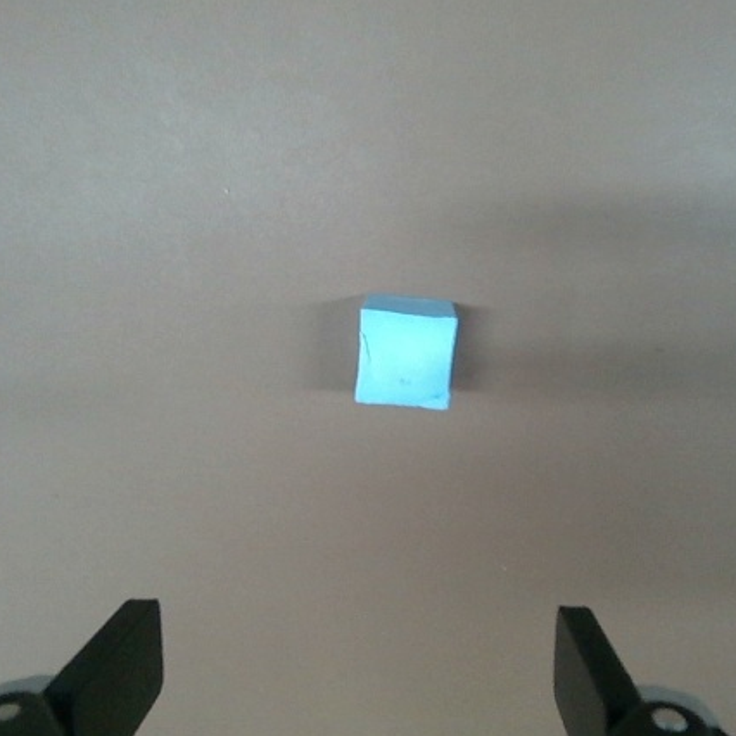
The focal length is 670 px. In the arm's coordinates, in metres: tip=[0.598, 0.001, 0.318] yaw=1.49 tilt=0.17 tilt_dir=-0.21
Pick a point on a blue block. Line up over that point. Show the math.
Blue block: pixel (406, 353)
Where the gripper would land: (393, 380)
Gap right in the image ≈ 0.008 m
Gap up in the image ≈ 0.018 m
Image right, in the arm's axes = (cos(yaw), sin(yaw)) = (cos(1.49), sin(1.49)) = (0.081, 0.997)
Image up, in the arm's axes = (-sin(yaw), cos(yaw)) = (-0.997, 0.081)
Move = gap right × image right + gap up × image up = 0.008 × (0.081, 0.997) + 0.018 × (-0.997, 0.081) = (-0.017, 0.009) m
New position = tip + move = (0.598, 0.001) + (-0.017, 0.009) = (0.581, 0.010) m
Length of the move = √((-0.017)² + 0.009²) = 0.019 m
Lined up to begin with (within 0.02 m)? 0.019 < 0.02, so yes
